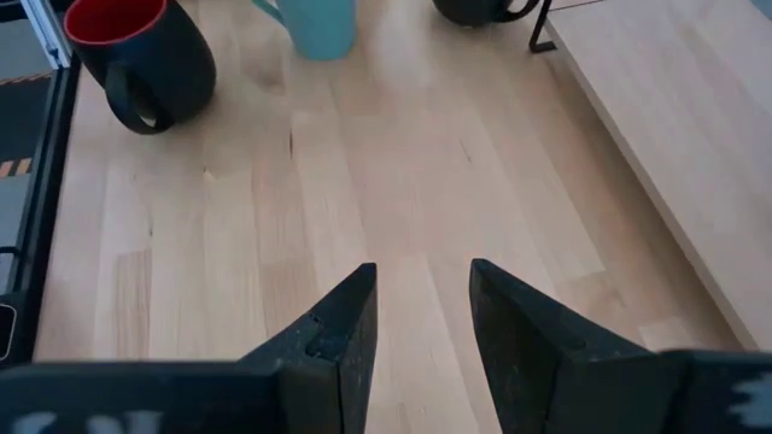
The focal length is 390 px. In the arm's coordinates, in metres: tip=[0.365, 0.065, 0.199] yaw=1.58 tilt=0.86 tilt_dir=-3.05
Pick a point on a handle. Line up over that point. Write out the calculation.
Handle: pixel (124, 91)
Spot straight below the gripper: (427, 375)
Offset right in the picture ≈ -0.238 m
Offset up in the picture ≈ 0.208 m
Picture right, in the arm's axes = (cos(yaw), sin(yaw)) = (cos(1.58), sin(1.58)) = (-0.009, 1.000)
Picture up, in the arm's axes = (-sin(yaw), cos(yaw)) = (-1.000, -0.009)
Move = offset right · picture right + offset up · picture up = -0.238 · (-0.009, 1.000) + 0.208 · (-1.000, -0.009) = (-0.206, -0.240) m
New position = tip + move = (0.365, 0.065) + (-0.206, -0.240) = (0.159, -0.175) m
Distance to move = √((-0.206)² + (-0.240)²) = 0.316 m
Lined up to begin with (within 0.02 m)? 0.316 ≥ 0.02, so no
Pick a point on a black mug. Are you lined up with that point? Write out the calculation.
Black mug: pixel (140, 47)
Spot straight below the gripper: (427, 375)
Offset right in the picture ≈ -0.223 m
Offset up in the picture ≈ 0.239 m
Picture right, in the arm's axes = (cos(yaw), sin(yaw)) = (cos(1.58), sin(1.58)) = (-0.009, 1.000)
Picture up, in the arm's axes = (-sin(yaw), cos(yaw)) = (-1.000, -0.009)
Move = offset right · picture right + offset up · picture up = -0.223 · (-0.009, 1.000) + 0.239 · (-1.000, -0.009) = (-0.237, -0.225) m
New position = tip + move = (0.365, 0.065) + (-0.237, -0.225) = (0.128, -0.160) m
Distance to move = √((-0.237)² + (-0.225)²) = 0.327 m
Lined up (within 0.02 m)? 0.327 ≥ 0.02, so no
